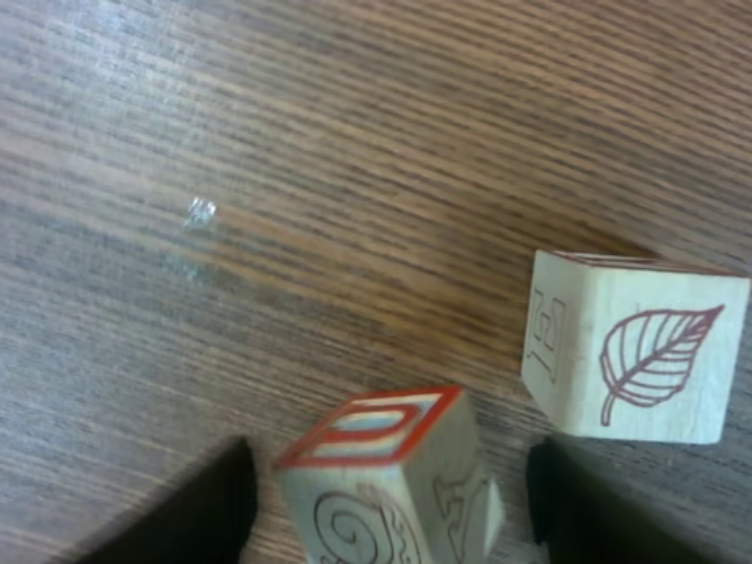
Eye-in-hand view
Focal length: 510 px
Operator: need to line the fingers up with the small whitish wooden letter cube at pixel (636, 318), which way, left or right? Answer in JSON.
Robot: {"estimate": "right"}
